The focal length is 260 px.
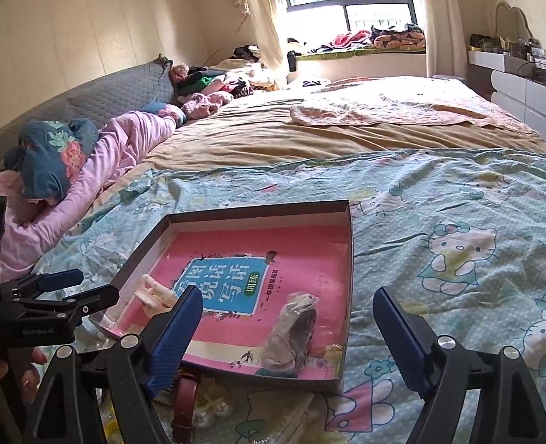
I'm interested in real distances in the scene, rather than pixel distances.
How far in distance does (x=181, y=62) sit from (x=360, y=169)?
262.4cm

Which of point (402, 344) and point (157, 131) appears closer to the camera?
point (402, 344)

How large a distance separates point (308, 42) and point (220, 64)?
1149mm

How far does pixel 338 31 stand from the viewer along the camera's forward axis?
2.452m

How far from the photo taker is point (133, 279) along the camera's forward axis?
1.089 ft

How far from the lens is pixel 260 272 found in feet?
0.976

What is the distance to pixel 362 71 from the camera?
2.233 m

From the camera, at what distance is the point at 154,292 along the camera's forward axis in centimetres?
27.5

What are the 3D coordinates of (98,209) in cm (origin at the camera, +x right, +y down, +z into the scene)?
(-51.5, -3.7, 61.9)

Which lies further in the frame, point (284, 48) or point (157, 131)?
point (284, 48)

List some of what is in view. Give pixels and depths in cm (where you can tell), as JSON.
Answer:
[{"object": "plastic-wrapped packet", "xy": [290, 337], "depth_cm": 19.3}, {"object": "bed", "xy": [476, 266], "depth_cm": 20.5}, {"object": "box lid", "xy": [346, 283]}]

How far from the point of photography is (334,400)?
0.538ft

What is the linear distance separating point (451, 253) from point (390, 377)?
0.508ft

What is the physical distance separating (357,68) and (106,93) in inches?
93.28

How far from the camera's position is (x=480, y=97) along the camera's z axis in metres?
0.745

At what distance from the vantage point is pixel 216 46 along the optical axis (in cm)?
241.6

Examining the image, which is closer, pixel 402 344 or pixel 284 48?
pixel 402 344

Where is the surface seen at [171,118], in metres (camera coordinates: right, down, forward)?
(-0.598, -0.600, 1.311)
